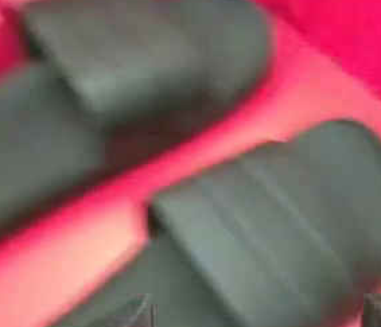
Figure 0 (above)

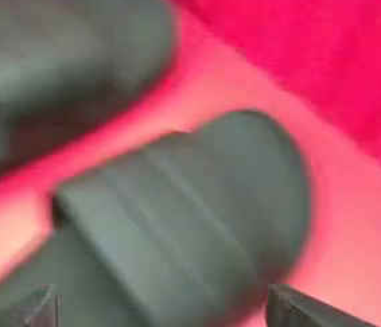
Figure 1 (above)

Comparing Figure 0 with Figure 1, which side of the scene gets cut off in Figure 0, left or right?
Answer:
right
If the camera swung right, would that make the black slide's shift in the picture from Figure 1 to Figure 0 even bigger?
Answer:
no
